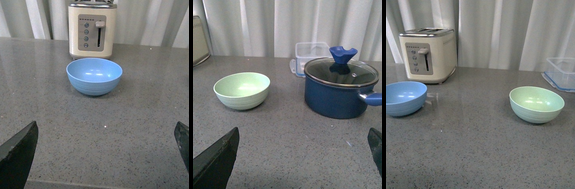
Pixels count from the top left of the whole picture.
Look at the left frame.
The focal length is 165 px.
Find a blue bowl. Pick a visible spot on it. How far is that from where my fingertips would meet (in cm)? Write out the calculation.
Where the fingertips would meet: pixel (103, 127), depth ≈ 10.2 cm
Blue bowl: pixel (94, 76), depth ≈ 46.0 cm
Forward = object depth − fingertip depth = 46.0 − 10.2 = 35.8 cm
Right of the fingertips ≈ 0.6 cm
Down from the fingertips ≈ -6.7 cm
Distance = √(forward² + right² + down²) = √(35.8² + 0.6² + (-6.7)²) = 36.4 cm
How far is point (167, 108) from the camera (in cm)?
36.5
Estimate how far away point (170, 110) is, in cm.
35.6
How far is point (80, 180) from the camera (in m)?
0.22
